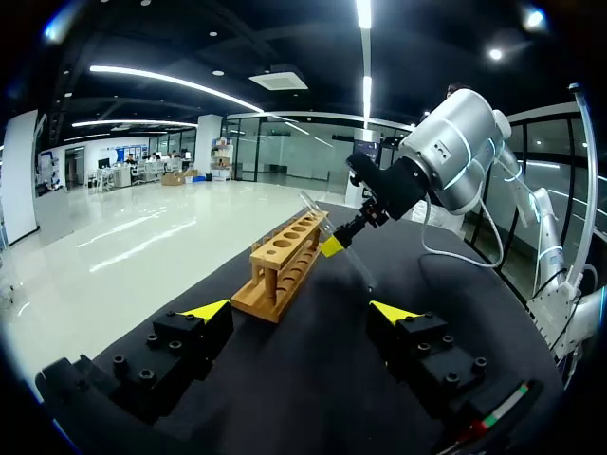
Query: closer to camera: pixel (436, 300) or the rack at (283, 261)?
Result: rack at (283, 261)
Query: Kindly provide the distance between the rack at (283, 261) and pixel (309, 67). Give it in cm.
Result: 389.5
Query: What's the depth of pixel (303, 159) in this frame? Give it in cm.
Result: 574.0
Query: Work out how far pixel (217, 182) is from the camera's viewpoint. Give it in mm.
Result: 5725
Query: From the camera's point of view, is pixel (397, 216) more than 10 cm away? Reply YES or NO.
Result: YES
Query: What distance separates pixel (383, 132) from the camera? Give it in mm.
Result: 5177
